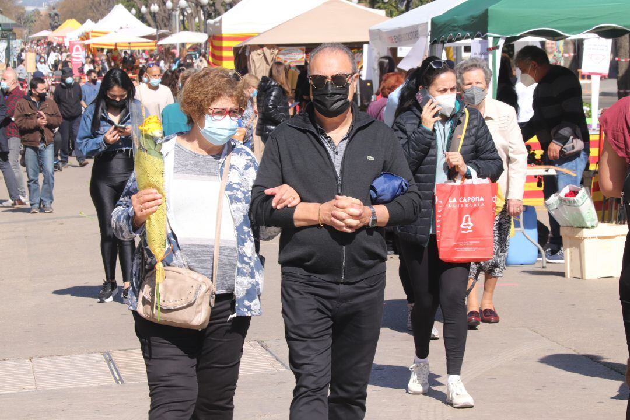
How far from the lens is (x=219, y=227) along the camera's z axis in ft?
11.5

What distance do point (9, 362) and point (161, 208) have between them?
10.2 ft

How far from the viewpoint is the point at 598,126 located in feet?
43.1

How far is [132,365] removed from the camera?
578 centimetres

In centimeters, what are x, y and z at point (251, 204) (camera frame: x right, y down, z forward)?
(-26, -2, 355)

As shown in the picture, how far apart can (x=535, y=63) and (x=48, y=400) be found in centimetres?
601

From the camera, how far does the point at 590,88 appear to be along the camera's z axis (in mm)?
34250

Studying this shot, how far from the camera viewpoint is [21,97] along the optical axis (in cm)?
1295

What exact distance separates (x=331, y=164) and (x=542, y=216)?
26.5ft

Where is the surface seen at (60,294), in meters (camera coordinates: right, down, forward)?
(-2.37, 0.79, 8.01)

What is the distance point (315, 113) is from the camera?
3.66m

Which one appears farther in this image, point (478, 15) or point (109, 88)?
point (478, 15)

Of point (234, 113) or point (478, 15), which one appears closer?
point (234, 113)

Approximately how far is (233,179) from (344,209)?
20.2 inches

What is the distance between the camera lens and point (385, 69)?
12742mm

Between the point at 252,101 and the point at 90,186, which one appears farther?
the point at 252,101

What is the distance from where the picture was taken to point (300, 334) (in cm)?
354

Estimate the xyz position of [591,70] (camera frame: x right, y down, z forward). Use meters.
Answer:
(4.24, -2.13, 13.19)

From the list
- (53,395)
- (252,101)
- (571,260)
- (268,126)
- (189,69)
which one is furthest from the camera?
(268,126)

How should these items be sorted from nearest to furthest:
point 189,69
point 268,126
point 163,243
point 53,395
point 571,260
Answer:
point 163,243, point 53,395, point 189,69, point 571,260, point 268,126

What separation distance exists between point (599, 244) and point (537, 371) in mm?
2932

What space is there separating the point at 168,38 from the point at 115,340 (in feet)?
93.9

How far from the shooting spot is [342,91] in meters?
3.53
